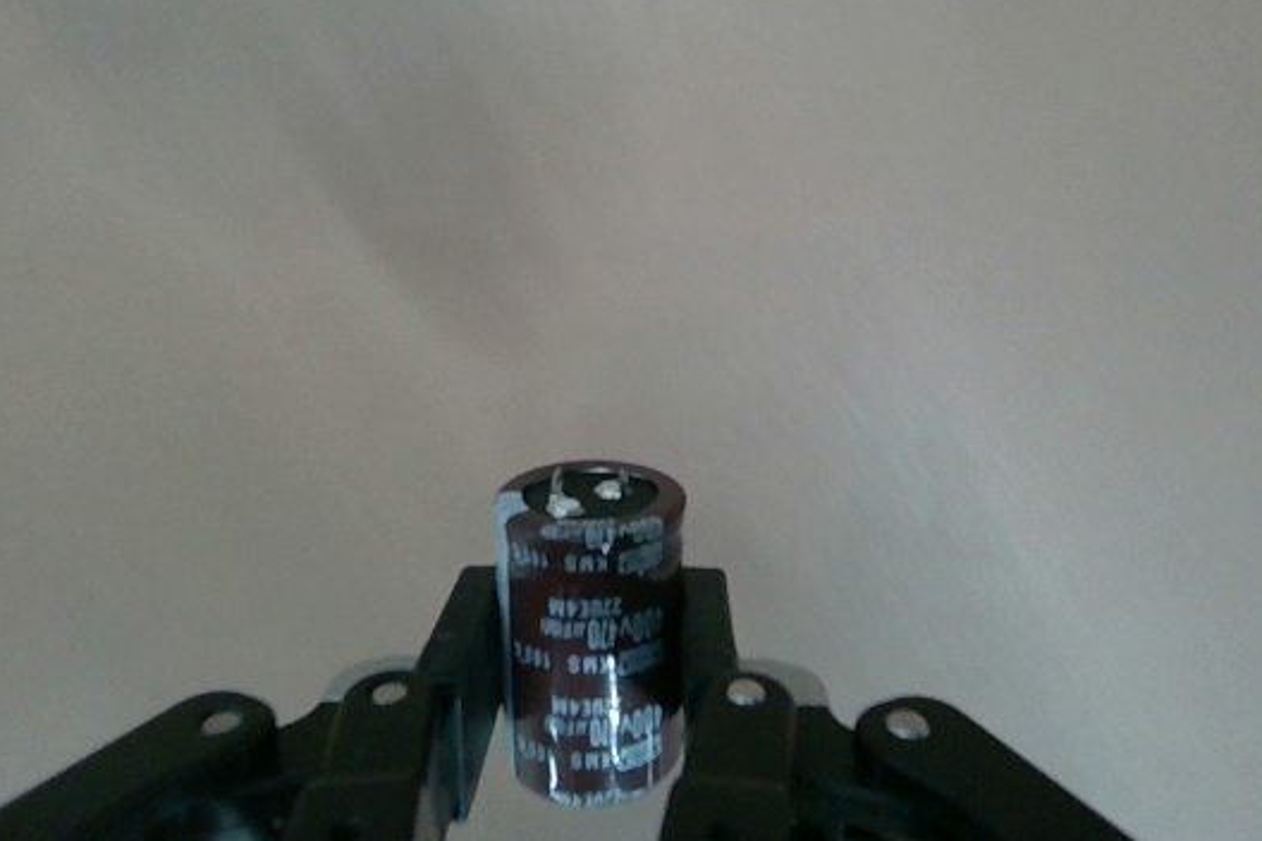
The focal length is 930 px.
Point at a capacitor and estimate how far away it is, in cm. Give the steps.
Position in the image: (591, 636)
Edge pixels: (590, 462), (590, 806)
Apparent span = 806 - 462 = 344 px
Real span ≈ 5.3 cm
Depth = focal length · real span / apparent span = 930 · 5.3 / 344 = 14.3 cm
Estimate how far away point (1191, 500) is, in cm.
27.5
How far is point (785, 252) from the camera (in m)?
0.257
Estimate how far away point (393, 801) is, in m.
0.090
